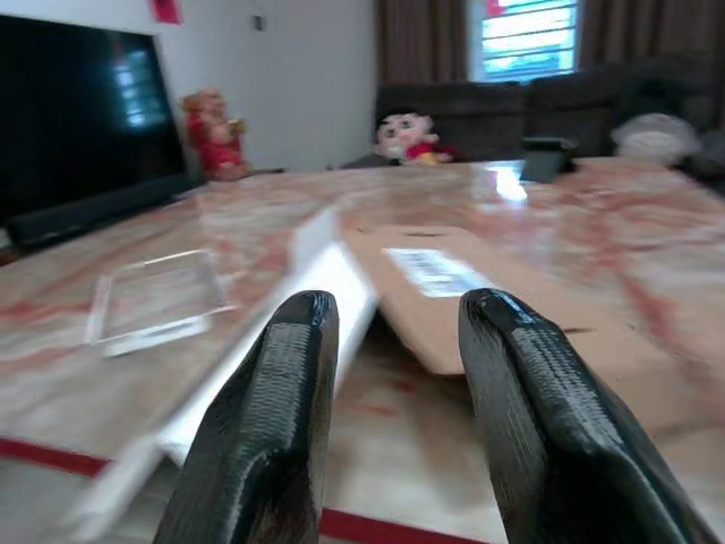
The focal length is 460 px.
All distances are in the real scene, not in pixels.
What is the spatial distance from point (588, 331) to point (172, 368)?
0.26 meters

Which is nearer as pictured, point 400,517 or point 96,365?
point 400,517

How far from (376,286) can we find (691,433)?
0.19 metres

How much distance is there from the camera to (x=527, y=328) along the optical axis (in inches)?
2.90

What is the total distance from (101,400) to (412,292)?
20.7cm

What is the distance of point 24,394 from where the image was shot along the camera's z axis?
30.5 cm

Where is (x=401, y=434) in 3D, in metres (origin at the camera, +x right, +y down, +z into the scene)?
(0.018, 0.083, 0.231)

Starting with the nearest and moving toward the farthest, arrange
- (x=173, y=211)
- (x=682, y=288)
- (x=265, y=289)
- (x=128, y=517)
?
(x=128, y=517)
(x=682, y=288)
(x=265, y=289)
(x=173, y=211)

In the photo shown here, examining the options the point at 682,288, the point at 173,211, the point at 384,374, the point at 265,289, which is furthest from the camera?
the point at 173,211

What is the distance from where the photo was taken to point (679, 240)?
44.1 cm

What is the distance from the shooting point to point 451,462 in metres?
0.21

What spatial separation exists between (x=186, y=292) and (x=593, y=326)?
346 mm

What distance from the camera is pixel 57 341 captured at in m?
0.37

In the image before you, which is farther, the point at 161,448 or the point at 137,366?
the point at 137,366

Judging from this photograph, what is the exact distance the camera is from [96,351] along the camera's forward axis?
348 mm

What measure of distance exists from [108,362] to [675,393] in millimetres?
354

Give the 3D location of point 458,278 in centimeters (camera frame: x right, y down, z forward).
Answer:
(6.5, 0.6, 32.9)

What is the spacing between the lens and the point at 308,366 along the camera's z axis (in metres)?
0.07

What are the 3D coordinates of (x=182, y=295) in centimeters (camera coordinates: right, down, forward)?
(-17.2, 2.5, 43.5)

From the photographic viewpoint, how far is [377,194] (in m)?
0.78

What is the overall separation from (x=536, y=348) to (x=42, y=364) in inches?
15.10

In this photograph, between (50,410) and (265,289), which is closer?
(50,410)

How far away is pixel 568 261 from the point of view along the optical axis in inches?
16.51
